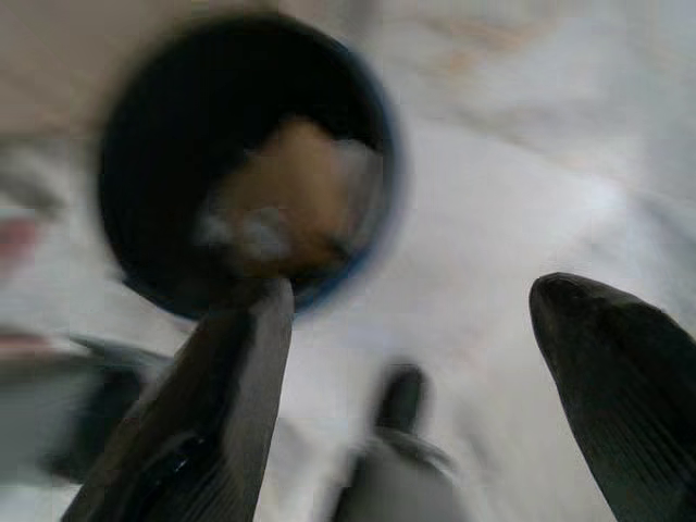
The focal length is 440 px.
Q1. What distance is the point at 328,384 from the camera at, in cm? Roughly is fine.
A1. 64

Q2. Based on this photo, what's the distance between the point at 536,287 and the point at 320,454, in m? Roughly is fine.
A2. 0.62

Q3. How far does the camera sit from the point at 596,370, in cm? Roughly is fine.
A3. 7

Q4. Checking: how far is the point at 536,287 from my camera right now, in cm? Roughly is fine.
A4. 10

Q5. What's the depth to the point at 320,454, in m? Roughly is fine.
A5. 0.64

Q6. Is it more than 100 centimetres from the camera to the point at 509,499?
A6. Nope.

